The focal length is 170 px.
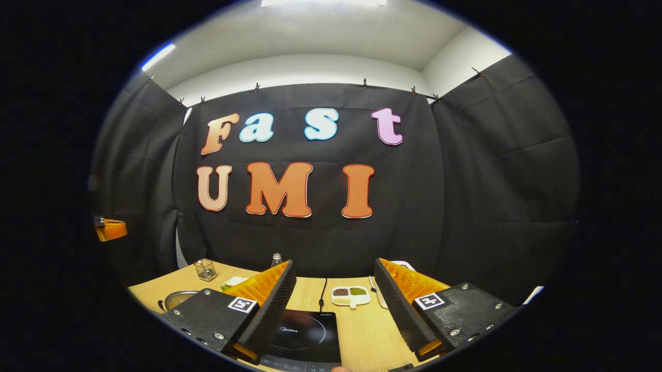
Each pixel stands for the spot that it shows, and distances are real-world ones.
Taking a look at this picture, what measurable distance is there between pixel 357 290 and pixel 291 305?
0.279 m

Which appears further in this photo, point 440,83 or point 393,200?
point 440,83

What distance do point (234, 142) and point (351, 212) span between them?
817 mm

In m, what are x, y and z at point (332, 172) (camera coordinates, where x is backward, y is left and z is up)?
(-0.827, -0.004, 0.098)

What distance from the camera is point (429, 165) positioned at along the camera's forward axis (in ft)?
2.766

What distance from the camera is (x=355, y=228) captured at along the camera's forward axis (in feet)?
2.642

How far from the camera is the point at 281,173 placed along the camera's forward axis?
0.819 meters

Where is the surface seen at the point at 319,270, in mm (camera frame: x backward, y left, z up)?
(-780, 67, -485)

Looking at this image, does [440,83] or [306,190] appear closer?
[306,190]

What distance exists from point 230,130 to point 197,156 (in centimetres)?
31.9

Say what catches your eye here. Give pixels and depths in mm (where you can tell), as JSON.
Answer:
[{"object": "induction cooktop", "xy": [305, 335]}, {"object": "small divided dish", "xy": [350, 296], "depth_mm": 527}, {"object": "desk", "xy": [370, 330]}, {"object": "glass", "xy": [204, 269]}, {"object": "pot", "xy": [174, 298]}]

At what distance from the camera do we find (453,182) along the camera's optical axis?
0.786m

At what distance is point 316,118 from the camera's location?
85.8cm

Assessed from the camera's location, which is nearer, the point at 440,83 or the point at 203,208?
the point at 203,208

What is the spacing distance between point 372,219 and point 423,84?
1.648 m

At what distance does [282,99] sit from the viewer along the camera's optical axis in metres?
0.868

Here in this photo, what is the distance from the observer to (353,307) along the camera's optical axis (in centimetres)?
44.4

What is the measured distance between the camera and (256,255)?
0.779 m
